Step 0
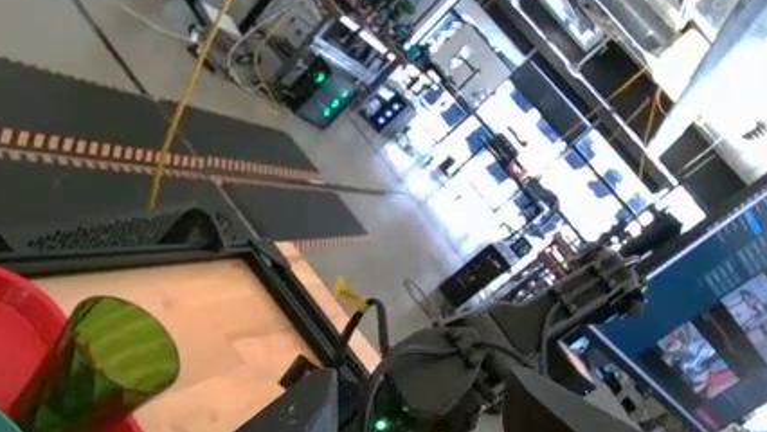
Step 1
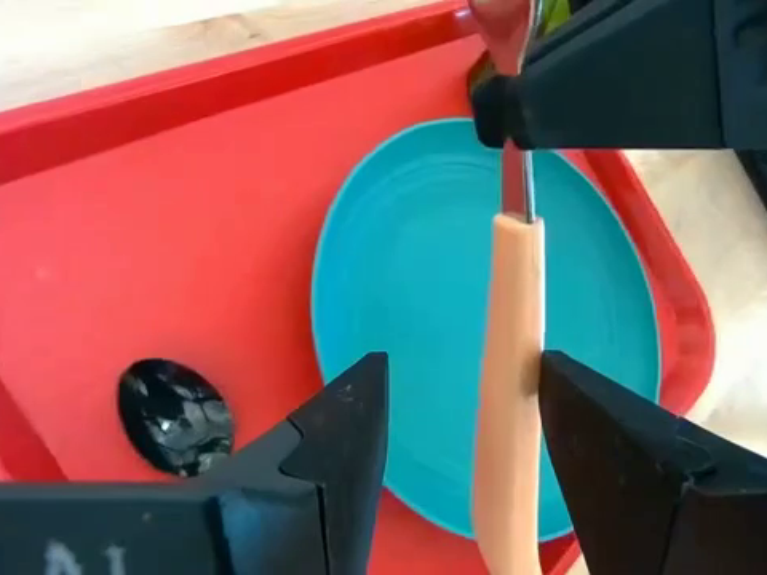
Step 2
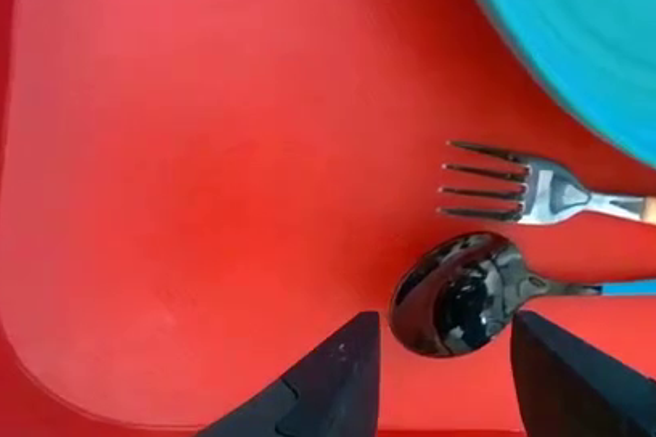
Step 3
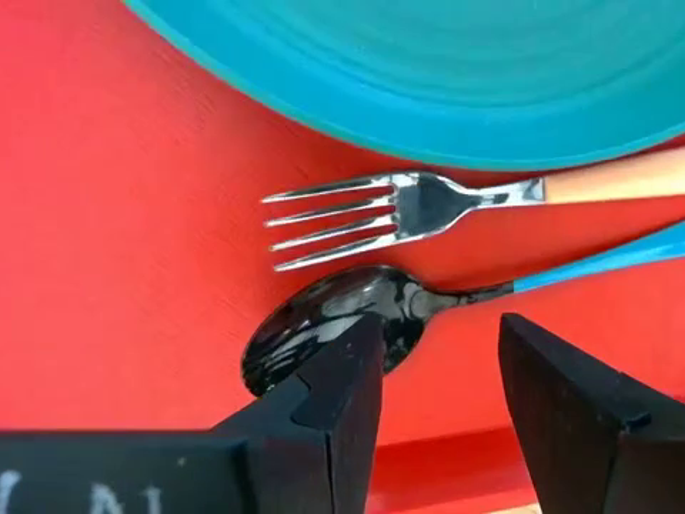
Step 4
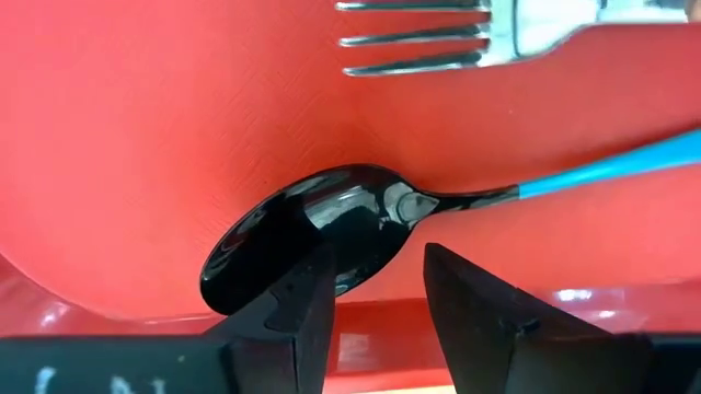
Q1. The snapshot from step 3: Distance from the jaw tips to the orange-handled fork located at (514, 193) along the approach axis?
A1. 5.6 centimetres

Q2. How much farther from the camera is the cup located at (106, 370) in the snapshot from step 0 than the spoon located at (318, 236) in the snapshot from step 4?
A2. 31.9 centimetres

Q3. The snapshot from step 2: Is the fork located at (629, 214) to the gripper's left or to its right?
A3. Right

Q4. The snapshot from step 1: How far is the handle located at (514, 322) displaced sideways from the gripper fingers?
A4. 0.9 centimetres to the right

